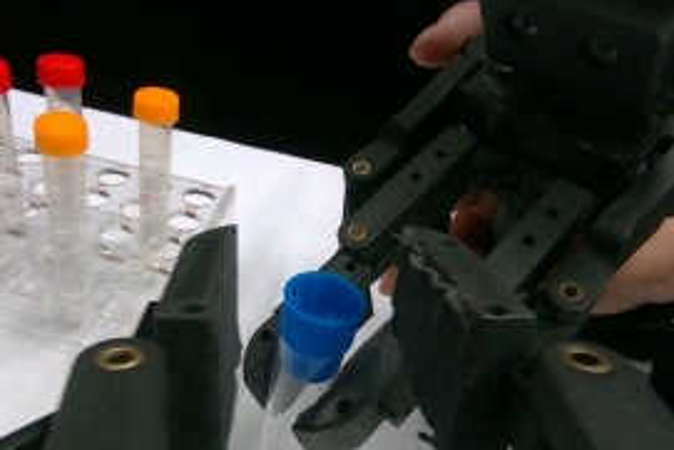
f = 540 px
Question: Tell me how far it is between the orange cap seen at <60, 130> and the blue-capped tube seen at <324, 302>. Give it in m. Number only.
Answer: 0.154

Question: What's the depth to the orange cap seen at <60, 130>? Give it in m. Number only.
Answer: 0.216

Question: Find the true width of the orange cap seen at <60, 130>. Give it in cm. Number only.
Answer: 2.0

